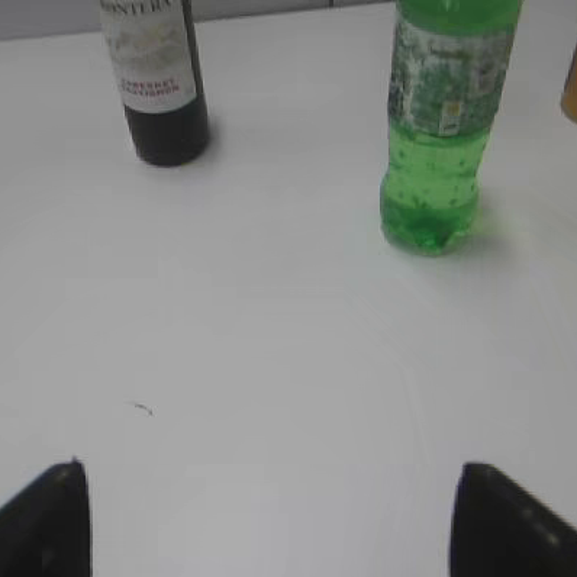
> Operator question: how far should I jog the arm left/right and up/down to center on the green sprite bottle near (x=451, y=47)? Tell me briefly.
Go 3.7 inches right and 3.1 inches up.
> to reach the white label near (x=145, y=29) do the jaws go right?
No
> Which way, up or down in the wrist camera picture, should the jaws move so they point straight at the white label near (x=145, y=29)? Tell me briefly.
Shift up, then it points at the white label near (x=145, y=29).
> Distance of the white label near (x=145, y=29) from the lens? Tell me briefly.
Maybe 18.1 inches.
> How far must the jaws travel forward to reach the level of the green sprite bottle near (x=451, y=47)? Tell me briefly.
Looks like 11.0 inches.
